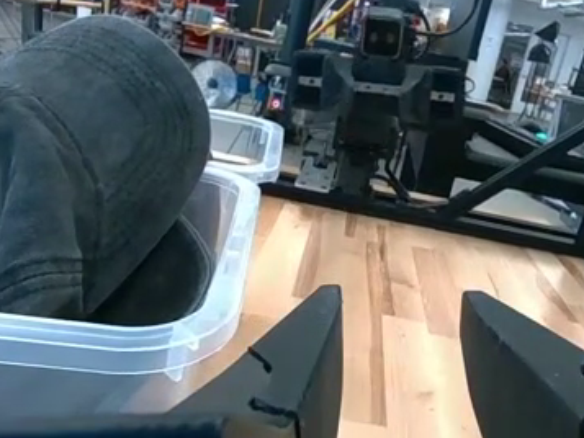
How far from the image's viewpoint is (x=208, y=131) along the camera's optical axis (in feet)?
0.981

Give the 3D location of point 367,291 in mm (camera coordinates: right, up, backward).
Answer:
(77, -74, -533)

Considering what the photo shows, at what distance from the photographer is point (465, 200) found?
694mm

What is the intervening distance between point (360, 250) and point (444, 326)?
0.517 feet

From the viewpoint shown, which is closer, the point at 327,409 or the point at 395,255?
the point at 327,409

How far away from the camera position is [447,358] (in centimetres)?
44.5

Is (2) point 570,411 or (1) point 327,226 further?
(1) point 327,226

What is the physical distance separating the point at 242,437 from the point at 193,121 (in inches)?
10.22

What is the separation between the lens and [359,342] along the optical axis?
45.2cm

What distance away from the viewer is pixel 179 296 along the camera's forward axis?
0.898ft

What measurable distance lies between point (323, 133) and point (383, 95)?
7.92 inches

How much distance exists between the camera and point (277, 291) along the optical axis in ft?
1.652

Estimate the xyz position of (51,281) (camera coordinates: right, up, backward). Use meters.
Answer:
(-0.095, -0.025, -0.226)

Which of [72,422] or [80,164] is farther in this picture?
[80,164]

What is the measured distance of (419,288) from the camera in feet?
1.825

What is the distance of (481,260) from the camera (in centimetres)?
64.5

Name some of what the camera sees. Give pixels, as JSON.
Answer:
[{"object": "bins", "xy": [213, 283]}]

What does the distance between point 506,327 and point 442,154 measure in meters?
0.865
